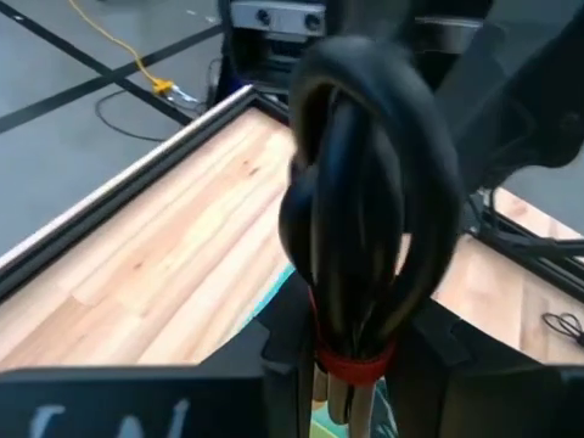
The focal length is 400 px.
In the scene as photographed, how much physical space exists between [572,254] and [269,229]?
0.459 metres

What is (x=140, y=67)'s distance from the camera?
2.122m

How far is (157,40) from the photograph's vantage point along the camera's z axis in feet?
7.679

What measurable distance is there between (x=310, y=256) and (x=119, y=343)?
36.9 centimetres

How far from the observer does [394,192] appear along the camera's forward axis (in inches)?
2.48

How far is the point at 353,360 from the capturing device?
0.262ft

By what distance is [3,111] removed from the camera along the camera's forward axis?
163.5 centimetres

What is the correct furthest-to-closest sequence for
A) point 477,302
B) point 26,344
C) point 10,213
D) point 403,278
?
point 10,213 > point 477,302 > point 26,344 > point 403,278

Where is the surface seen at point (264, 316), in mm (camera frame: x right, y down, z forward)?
(-5, 19, 77)

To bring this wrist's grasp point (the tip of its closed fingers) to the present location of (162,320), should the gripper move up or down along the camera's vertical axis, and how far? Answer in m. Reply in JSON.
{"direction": "down", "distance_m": 0.084}

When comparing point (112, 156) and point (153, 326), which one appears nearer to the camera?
point (153, 326)

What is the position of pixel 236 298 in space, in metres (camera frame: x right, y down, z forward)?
(-0.062, 0.090, 0.447)

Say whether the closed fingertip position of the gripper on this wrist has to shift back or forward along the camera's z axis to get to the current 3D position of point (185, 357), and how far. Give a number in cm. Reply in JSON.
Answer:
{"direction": "forward", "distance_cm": 28.2}

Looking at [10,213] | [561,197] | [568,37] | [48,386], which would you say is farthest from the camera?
[561,197]

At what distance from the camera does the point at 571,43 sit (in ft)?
0.316

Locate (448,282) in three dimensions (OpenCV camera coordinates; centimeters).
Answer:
(22.6, 9.2, 55.6)

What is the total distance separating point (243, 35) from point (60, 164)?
5.398ft

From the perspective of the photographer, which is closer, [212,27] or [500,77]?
[500,77]

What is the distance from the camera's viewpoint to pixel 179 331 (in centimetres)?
40.5

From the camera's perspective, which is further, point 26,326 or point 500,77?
point 26,326

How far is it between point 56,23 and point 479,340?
2673 millimetres

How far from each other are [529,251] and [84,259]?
2.049 feet

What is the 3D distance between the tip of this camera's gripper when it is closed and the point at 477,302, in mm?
516

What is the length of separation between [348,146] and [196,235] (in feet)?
1.460

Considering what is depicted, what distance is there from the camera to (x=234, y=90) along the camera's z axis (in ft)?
4.396

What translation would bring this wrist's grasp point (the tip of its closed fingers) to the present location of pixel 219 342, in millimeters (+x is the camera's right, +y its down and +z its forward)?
(-90, 108, 301)

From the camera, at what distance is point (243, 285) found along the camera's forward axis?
0.459 m
